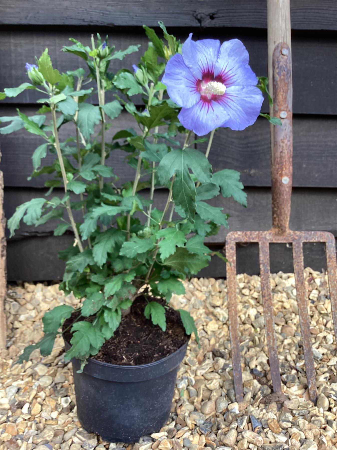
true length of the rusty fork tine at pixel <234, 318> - 29.8 centimeters
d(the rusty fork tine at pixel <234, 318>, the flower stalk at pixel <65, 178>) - 40.3 centimeters
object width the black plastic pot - 16.0 centimeters
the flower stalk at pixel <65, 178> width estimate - 0.6 centimeters
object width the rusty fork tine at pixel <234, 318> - 1.5 centimeters
